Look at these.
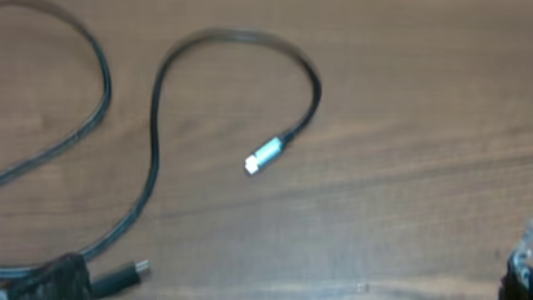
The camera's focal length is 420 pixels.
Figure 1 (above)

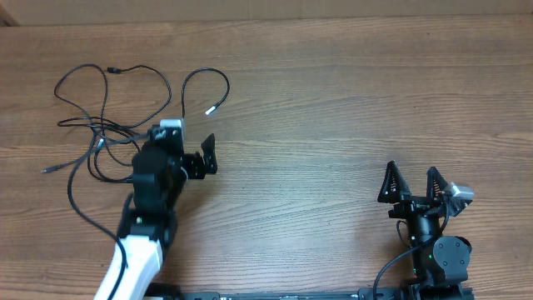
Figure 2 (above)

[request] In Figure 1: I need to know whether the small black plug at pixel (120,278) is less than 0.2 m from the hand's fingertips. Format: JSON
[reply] {"result": true}
